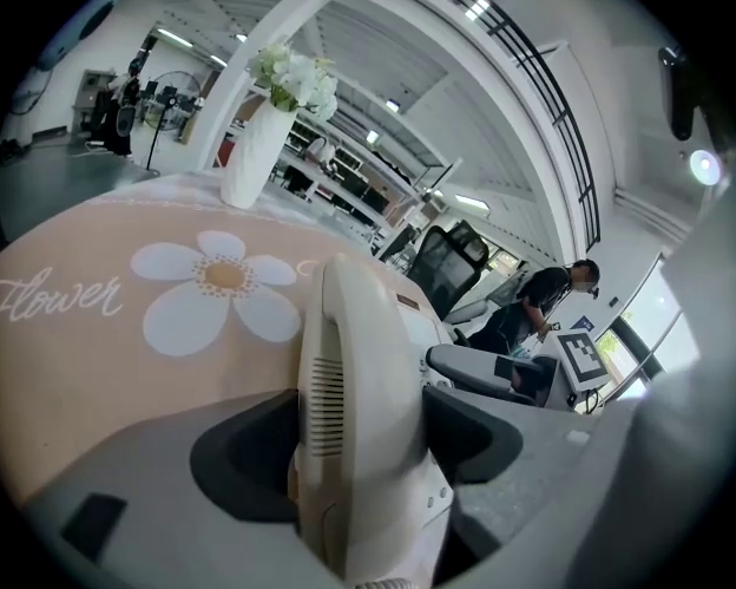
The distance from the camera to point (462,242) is 100.0 centimeters.
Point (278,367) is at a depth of 12.8 centimeters.
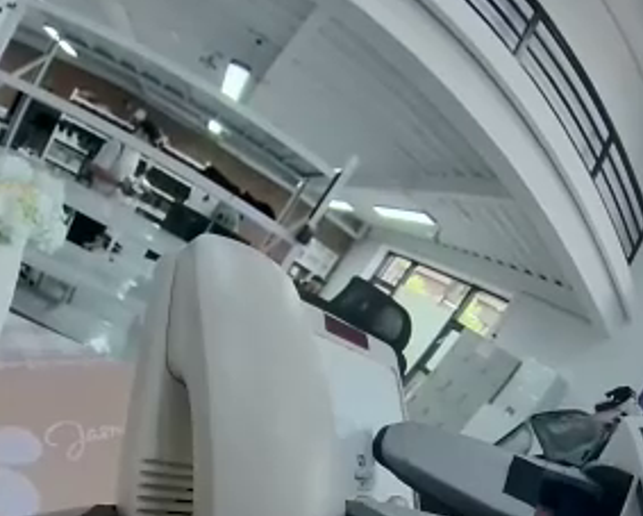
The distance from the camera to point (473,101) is 203.5 centimeters.
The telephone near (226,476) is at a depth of 6.4 centimeters.
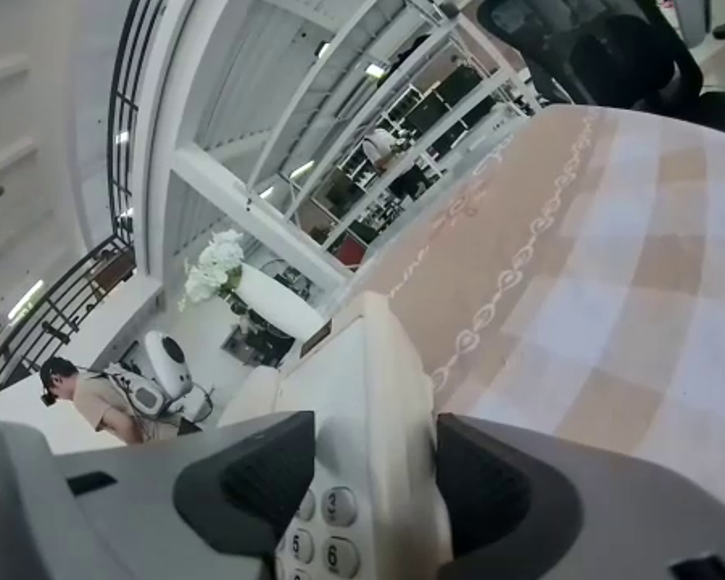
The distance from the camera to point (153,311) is 394.6 centimeters.
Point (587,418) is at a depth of 6.3 centimeters.
